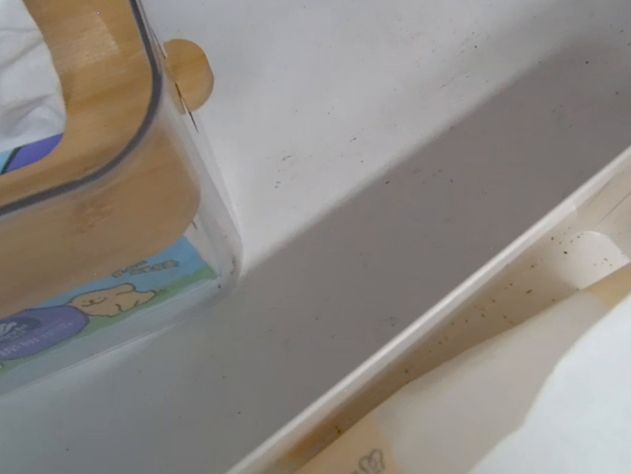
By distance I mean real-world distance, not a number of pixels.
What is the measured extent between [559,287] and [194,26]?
223mm

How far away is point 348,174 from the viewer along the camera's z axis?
0.226 metres

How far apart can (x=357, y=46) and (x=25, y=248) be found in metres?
0.180

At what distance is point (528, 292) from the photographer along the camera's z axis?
198 mm

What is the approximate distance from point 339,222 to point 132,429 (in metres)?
0.120

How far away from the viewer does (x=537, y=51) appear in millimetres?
243

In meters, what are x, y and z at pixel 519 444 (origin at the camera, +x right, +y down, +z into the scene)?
(0.041, 0.039, 0.089)

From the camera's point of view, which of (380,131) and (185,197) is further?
(380,131)

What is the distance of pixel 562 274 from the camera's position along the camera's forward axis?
0.654 feet

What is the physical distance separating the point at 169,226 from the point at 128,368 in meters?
0.084

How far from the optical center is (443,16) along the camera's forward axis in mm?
257

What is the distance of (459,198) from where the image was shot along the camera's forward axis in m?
0.217

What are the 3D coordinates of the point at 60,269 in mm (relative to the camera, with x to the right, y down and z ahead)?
(-76, 10, 146)

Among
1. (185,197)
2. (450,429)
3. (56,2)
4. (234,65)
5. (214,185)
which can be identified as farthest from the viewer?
(234,65)

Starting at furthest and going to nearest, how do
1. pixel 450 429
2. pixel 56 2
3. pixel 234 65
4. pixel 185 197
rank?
pixel 234 65
pixel 56 2
pixel 185 197
pixel 450 429

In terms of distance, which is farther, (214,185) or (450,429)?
(214,185)

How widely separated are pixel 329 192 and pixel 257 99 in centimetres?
6.1

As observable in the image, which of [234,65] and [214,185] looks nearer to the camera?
[214,185]

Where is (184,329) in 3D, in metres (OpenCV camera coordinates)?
(-0.056, 0.038, 0.205)

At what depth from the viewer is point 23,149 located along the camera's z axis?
16.3 centimetres

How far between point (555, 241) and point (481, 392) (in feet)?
0.373

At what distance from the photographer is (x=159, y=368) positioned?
0.655ft

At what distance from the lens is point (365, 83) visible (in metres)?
0.245
